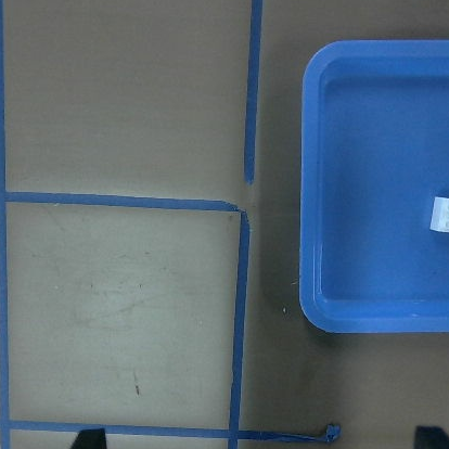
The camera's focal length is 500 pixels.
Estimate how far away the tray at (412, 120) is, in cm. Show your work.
Physical span: about 26.4 cm
Opposite edges: (434, 41), (434, 330)
Apparent span = 330 - 41 = 289 px
Distance = focal length * physical span / apparent span = 500 * 26.4 / 289 = 45.7 cm
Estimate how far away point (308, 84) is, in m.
0.447
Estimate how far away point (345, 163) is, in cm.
48.6
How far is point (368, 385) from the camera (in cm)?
52.3
